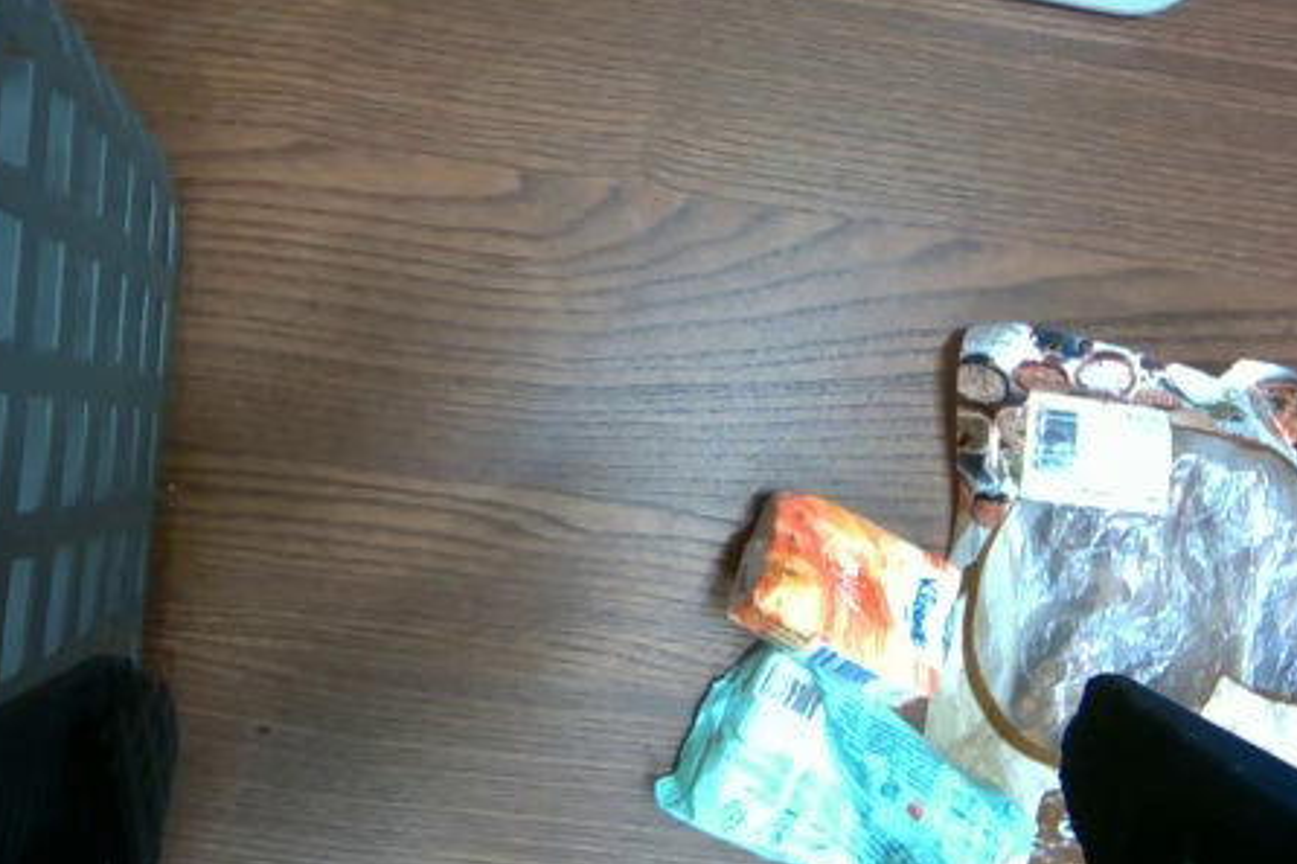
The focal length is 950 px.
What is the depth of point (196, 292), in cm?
35.3
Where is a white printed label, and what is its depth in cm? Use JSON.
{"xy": [1094, 452], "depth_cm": 34.2}
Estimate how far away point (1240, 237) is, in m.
0.392
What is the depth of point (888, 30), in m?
0.385
